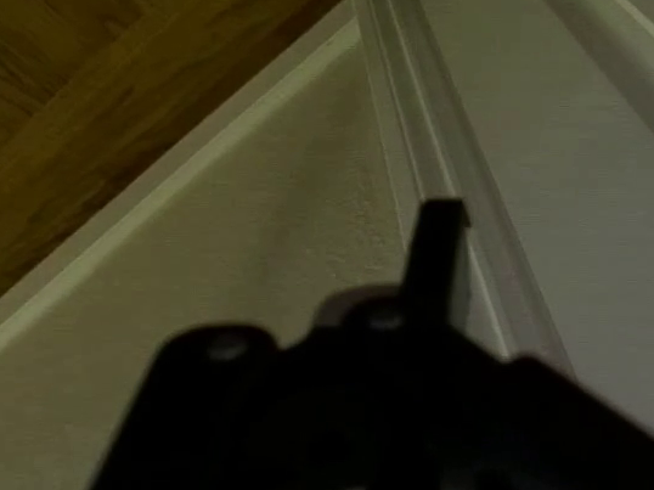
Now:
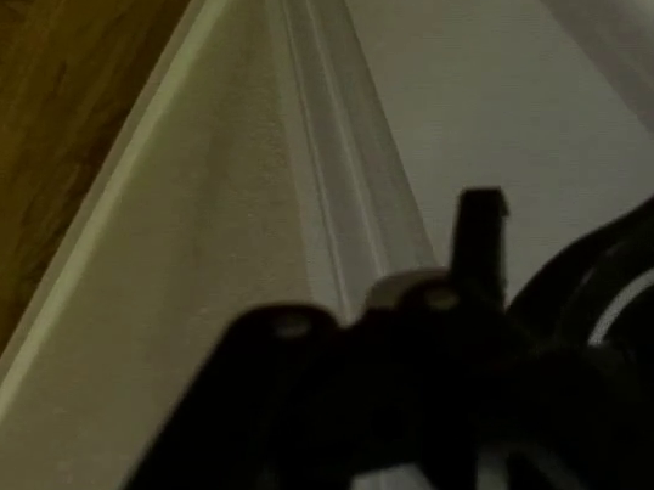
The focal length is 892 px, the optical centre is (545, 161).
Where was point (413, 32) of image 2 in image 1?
[545, 166]
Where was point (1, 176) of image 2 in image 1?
[29, 172]
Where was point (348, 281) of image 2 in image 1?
hidden
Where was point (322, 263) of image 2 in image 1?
hidden
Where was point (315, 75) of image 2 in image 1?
[435, 175]
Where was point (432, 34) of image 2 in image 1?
[567, 174]
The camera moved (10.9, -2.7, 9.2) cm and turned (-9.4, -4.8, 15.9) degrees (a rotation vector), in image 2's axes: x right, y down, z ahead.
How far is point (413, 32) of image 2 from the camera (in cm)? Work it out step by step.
In image 1: (545, 166)
Lens distortion: small
Without the rotation = (545, 166) rotated by (9.4, 4.8, -15.9) degrees = (601, 9)
Shift in x = 601 − 413 = 188 px
Pixels from centre = 601 − 545 = 56 px
Depth = (focal length × move right − pixels from centre × move ahead) ÷ shift = (892 × 10.9 − 56 × 9.2) ÷ 188 = (9722.8 − 515.2) ÷ 188 = 9207.6 ÷ 188 = 49.0 cm
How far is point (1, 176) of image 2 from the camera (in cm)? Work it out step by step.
In image 1: (29, 172)
Lens distortion: small
Without the rotation = (29, 172) rotated by (9.4, 4.8, -15.9) degrees = (126, 155)
Shift in x = 126 − 1 = 125 px
Pixels from centre = 126 − 545 = -419 px
Depth = (focal length × move right − pixels from centre × move ahead) ÷ shift = (892 × 10.9 − (-419) × 9.2) ÷ 125 = (9722.8 − (-3854.8)) ÷ 125 = 13577.6 ÷ 125 = 108.6 cm
